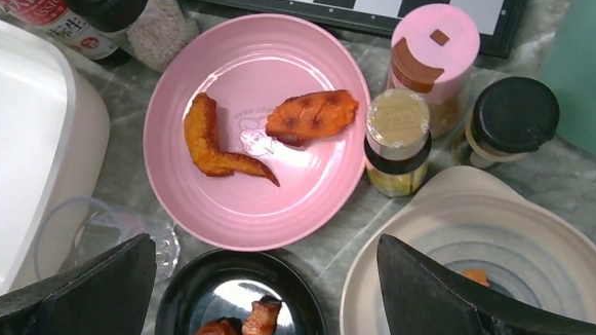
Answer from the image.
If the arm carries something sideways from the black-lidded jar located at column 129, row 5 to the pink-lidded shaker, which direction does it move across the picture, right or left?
Right.
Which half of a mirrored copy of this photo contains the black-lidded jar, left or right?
Right.
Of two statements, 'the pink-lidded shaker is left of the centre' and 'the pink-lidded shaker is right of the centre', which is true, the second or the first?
The second.
